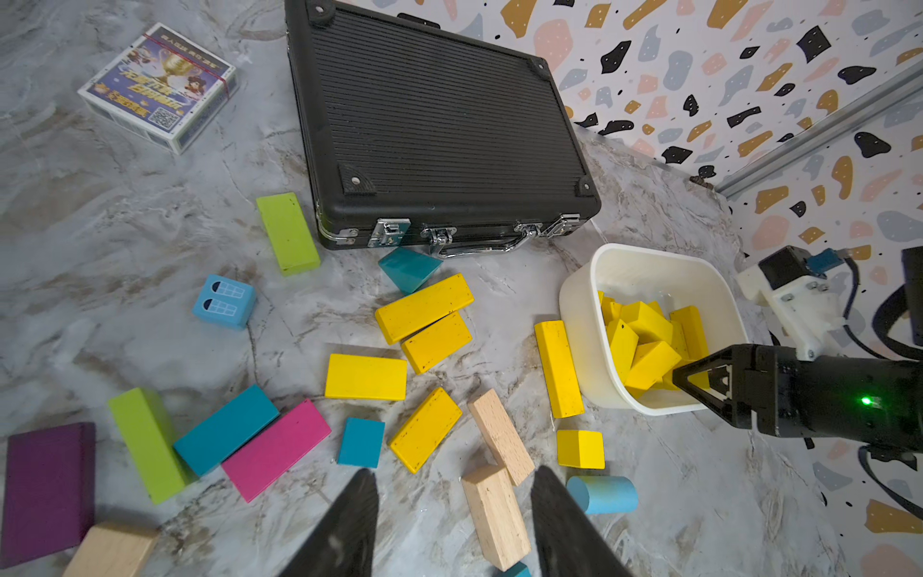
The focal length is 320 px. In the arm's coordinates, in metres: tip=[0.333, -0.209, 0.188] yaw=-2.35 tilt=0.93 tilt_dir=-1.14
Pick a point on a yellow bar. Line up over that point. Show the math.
Yellow bar: at (425, 430)
Spot straight below the gripper: (359, 457)
Offset right in the picture ~ 0.049 m
Offset up in the picture ~ 0.017 m
Picture right, in the arm's axes = (cos(yaw), sin(yaw)) = (cos(-2.35), sin(-2.35)) = (-0.703, -0.711)
Picture up, in the arm's axes = (-sin(yaw), cos(yaw)) = (0.711, -0.703)
Move = offset right * picture right + offset up * picture up = 0.049 * (-0.703, -0.711) + 0.017 * (0.711, -0.703) = (-0.022, -0.047) m
Goal = tip + move = (0.333, -0.209) + (-0.022, -0.047) = (0.311, -0.256) m
Length of the move = sqrt((-0.022)**2 + (-0.047)**2) = 0.052 m
Already lined up (within 0.02 m)? 0.052 >= 0.02, so no
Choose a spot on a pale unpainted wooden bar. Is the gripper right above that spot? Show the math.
Pale unpainted wooden bar: at (494, 515)
Spot straight below the gripper: (359, 457)
Offset right in the picture ~ 0.101 m
Offset up in the picture ~ -0.038 m
Picture right, in the arm's axes = (cos(yaw), sin(yaw)) = (cos(-2.35), sin(-2.35)) = (-0.703, -0.711)
Picture up, in the arm's axes = (-sin(yaw), cos(yaw)) = (0.711, -0.703)
Move = offset right * picture right + offset up * picture up = 0.101 * (-0.703, -0.711) + (-0.038) * (0.711, -0.703) = (-0.098, -0.045) m
Goal = tip + move = (0.333, -0.209) + (-0.098, -0.045) = (0.235, -0.254) m
Length of the move = sqrt((-0.098)**2 + (-0.045)**2) = 0.108 m
Lined up (within 0.02 m)? 0.108 >= 0.02, so no
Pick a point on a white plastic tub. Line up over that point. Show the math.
White plastic tub: at (579, 309)
Spot straight below the gripper: (359, 457)
Offset right in the picture ~ 0.199 m
Offset up in the picture ~ 0.125 m
Picture right, in the arm's axes = (cos(yaw), sin(yaw)) = (cos(-2.35), sin(-2.35)) = (-0.703, -0.711)
Picture up, in the arm's axes = (-sin(yaw), cos(yaw)) = (0.711, -0.703)
Move = offset right * picture right + offset up * picture up = 0.199 * (-0.703, -0.711) + 0.125 * (0.711, -0.703) = (-0.051, -0.229) m
Goal = tip + move = (0.333, -0.209) + (-0.051, -0.229) = (0.282, -0.438) m
Length of the move = sqrt((-0.051)**2 + (-0.229)**2) = 0.235 m
Already lined up (within 0.02 m)? 0.235 >= 0.02, so no
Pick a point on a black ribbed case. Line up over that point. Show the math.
Black ribbed case: at (440, 130)
Spot straight below the gripper: (359, 457)
Offset right in the picture ~ 0.034 m
Offset up in the picture ~ 0.254 m
Picture right, in the arm's axes = (cos(yaw), sin(yaw)) = (cos(-2.35), sin(-2.35)) = (-0.703, -0.711)
Picture up, in the arm's axes = (-sin(yaw), cos(yaw)) = (0.711, -0.703)
Move = offset right * picture right + offset up * picture up = 0.034 * (-0.703, -0.711) + 0.254 * (0.711, -0.703) = (0.157, -0.203) m
Goal = tip + move = (0.333, -0.209) + (0.157, -0.203) = (0.490, -0.412) m
Length of the move = sqrt(0.157**2 + (-0.203)**2) = 0.257 m
Already lined up (within 0.02 m)? 0.257 >= 0.02, so no
